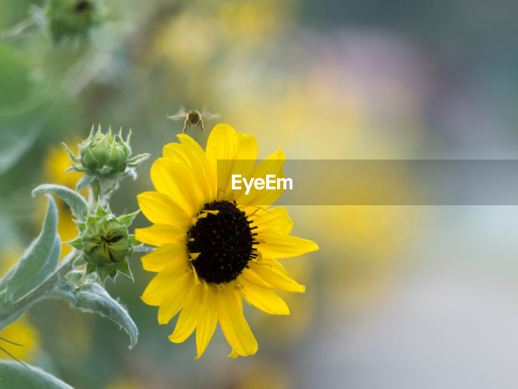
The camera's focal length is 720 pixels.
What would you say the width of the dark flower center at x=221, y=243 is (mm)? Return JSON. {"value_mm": 28}
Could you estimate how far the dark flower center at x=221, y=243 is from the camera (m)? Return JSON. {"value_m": 0.233}
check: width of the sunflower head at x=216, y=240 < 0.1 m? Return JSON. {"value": true}
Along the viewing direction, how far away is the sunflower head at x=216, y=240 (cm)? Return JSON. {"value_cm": 23.7}
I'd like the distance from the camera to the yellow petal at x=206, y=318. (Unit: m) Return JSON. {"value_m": 0.233}
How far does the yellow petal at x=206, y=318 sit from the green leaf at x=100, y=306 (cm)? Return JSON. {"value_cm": 3.4}
